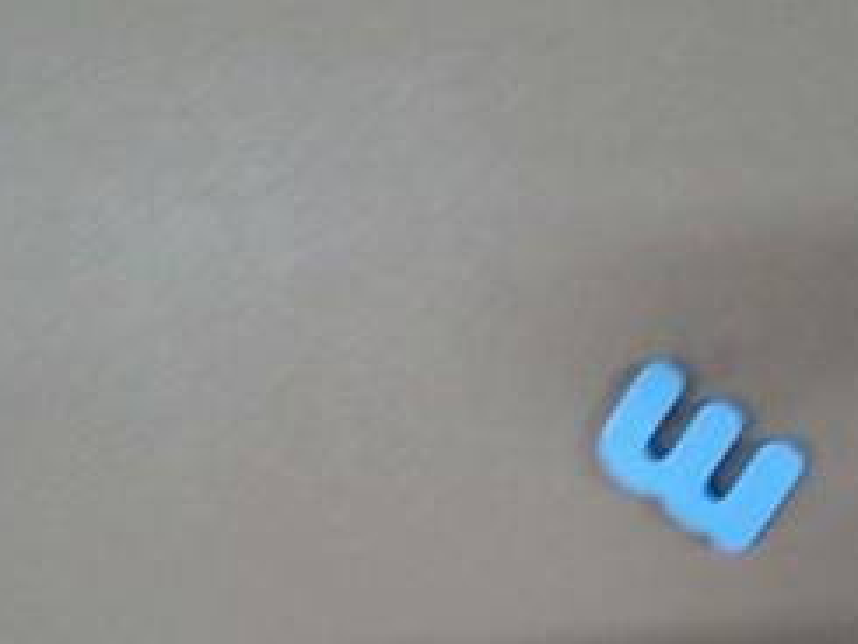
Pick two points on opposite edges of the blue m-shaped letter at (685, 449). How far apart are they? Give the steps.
True span ≈ 3.7 cm
Endpoints: (617, 403), (776, 511)
Span in the image = √((776 - 617)² + (511 - 403)²) = 192 px
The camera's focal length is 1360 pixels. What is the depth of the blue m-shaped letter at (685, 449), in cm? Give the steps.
Distance from the camera = focal length × true span / span in the image = 1360 × 3.7 / 192 = 26.2 cm
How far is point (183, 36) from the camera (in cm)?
26.8
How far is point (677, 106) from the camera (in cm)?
26.1
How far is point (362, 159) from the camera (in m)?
0.268
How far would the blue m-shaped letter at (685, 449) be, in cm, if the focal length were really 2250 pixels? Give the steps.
Distance from the camera = focal length × true span / span in the image = 2250 × 3.7 / 192 = 43.4 cm
